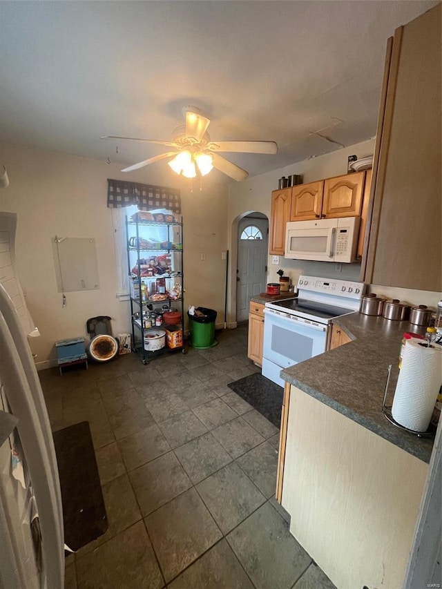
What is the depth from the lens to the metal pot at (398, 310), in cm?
207.6
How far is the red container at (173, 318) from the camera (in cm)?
342.4
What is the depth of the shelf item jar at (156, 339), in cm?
321.9
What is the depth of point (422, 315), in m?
1.938
